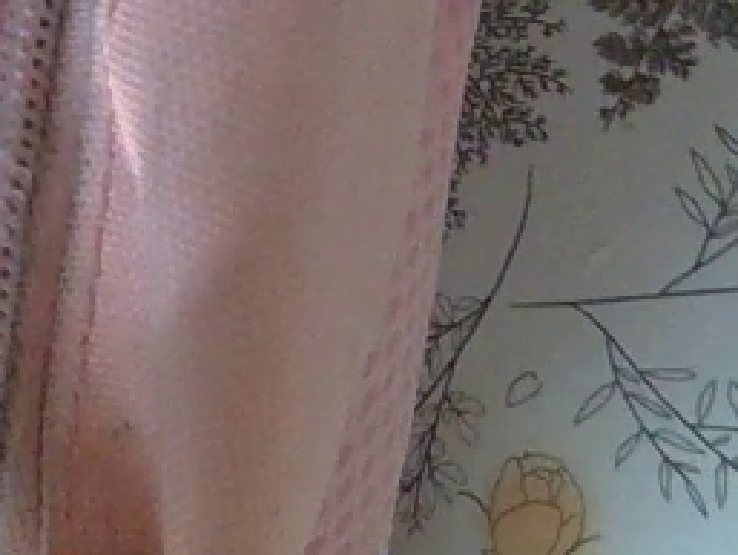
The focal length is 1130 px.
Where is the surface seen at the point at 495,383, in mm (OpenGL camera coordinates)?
(20, -17, -190)

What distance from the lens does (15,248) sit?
0.270 ft

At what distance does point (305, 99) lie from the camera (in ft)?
0.293

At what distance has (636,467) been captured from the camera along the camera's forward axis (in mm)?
176

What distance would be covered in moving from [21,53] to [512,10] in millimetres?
122

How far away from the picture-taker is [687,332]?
0.565ft

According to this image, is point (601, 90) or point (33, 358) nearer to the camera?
point (33, 358)

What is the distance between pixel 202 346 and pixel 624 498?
0.109 metres

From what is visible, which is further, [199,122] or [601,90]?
[601,90]

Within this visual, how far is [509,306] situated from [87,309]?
112mm

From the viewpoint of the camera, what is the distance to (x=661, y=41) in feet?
0.573

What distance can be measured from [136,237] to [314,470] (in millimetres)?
24

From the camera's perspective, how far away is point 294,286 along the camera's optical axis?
0.090m

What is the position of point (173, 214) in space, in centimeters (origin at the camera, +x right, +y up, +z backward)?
(-1.5, 0.5, -8.4)

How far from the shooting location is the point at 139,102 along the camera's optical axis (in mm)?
82

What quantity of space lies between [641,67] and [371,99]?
0.092 m

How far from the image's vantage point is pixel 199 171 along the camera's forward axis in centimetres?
8.4

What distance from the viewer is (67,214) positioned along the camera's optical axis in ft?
0.277

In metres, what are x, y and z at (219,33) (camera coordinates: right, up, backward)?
(-0.011, 0.019, -0.084)

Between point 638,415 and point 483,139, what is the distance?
51 millimetres

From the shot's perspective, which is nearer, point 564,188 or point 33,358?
point 33,358
